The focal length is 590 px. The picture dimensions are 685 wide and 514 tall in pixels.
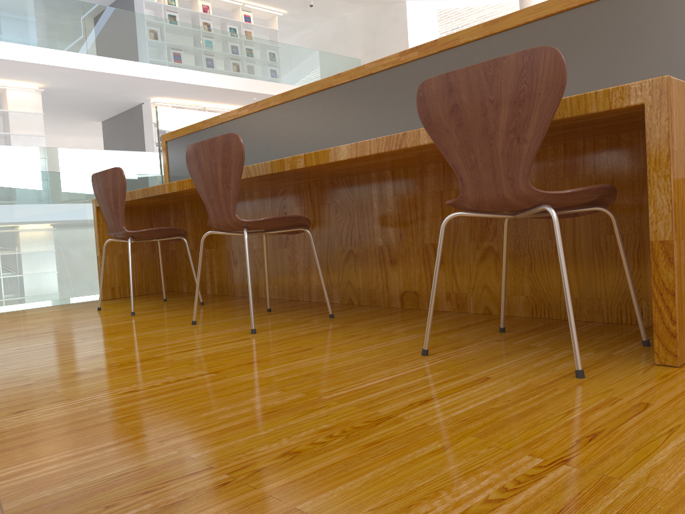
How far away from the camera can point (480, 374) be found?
1.29m

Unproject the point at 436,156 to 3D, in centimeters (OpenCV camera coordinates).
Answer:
(32, -34, 200)

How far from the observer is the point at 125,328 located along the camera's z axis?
2.31 m

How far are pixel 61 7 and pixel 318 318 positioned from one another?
7826 millimetres

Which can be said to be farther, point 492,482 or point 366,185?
point 366,185

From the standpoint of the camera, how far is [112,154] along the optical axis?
854cm

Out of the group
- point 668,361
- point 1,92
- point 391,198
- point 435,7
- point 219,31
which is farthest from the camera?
point 435,7

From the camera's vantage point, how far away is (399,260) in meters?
2.39

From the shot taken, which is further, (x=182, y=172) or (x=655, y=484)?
(x=182, y=172)

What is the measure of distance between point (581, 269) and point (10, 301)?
2.90 meters

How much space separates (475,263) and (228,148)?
958 mm

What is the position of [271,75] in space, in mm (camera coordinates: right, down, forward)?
(-1247, -3198, 10483)

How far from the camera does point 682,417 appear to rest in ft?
3.10

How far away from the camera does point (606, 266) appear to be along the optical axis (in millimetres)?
1785

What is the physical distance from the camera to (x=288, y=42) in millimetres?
13814

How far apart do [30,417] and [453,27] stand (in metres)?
10.9

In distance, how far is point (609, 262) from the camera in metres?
1.78

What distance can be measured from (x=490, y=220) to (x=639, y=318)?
27.8 inches

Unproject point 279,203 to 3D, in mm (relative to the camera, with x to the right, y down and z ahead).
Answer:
(-310, -267, 2941)

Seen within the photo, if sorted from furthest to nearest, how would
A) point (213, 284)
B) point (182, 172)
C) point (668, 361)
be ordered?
point (182, 172) → point (213, 284) → point (668, 361)

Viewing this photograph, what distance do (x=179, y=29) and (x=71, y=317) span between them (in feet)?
25.1

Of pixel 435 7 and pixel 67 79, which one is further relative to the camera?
pixel 435 7

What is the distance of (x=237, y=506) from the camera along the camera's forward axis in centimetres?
73
